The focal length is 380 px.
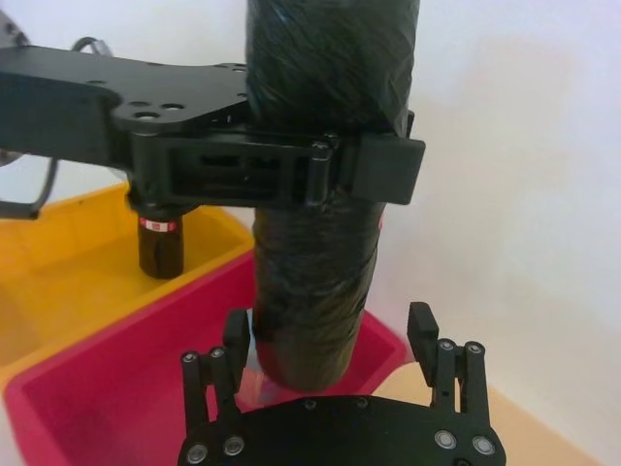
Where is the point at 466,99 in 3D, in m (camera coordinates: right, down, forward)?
(0.094, -0.081, 0.231)

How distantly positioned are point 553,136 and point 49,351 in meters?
0.34

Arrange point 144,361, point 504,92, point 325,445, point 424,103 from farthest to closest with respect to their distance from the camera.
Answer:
point 144,361, point 424,103, point 504,92, point 325,445

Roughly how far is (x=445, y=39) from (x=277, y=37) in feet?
0.57

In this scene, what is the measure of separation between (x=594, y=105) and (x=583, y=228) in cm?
6.8

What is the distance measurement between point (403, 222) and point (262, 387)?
170mm

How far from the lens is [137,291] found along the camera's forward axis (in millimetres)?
393

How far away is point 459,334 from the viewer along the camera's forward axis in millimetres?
298

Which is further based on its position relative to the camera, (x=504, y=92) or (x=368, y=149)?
(x=504, y=92)

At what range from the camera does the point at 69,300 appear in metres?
0.37

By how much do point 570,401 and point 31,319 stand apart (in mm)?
448

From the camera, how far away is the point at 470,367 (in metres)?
0.14

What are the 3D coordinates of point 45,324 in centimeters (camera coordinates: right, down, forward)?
(-24.6, 8.5, 34.8)

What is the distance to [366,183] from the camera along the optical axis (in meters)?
0.11

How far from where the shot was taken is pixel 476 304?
11.03 inches

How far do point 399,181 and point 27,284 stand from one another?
414 millimetres

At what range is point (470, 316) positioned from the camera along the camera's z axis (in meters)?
0.29

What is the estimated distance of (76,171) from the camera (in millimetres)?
501

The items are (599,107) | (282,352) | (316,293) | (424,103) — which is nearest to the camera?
(316,293)

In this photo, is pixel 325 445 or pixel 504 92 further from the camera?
pixel 504 92

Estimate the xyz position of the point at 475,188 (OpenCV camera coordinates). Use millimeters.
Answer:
(107, -29, 250)

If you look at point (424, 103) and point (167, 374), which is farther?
point (167, 374)

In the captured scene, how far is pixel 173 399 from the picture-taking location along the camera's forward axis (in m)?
0.32
